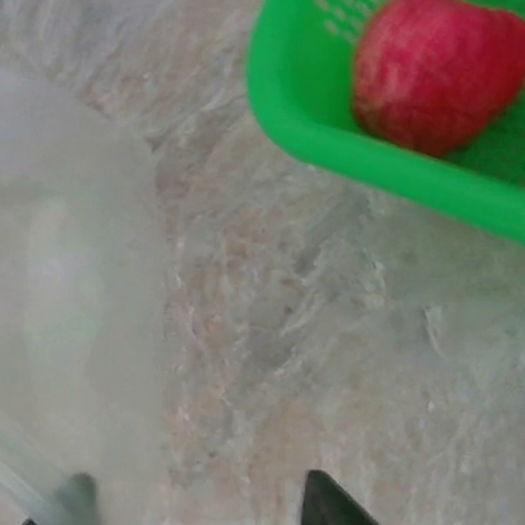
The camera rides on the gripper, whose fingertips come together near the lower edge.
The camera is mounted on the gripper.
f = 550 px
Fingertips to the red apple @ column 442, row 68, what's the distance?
210 millimetres

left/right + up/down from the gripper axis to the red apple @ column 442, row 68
right by 101 millimetres; up by 60 millimetres

